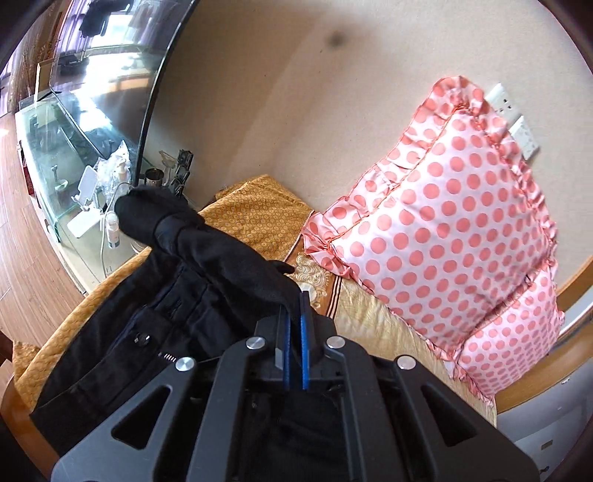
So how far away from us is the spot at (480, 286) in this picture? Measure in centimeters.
approximately 35.9 cm

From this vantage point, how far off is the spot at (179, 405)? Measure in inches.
approximately 1.7 in

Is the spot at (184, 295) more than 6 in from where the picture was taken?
yep

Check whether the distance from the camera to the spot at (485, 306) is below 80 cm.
yep

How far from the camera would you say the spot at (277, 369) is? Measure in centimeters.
approximately 6.6 cm

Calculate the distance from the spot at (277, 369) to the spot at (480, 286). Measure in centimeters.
approximately 49.6 cm

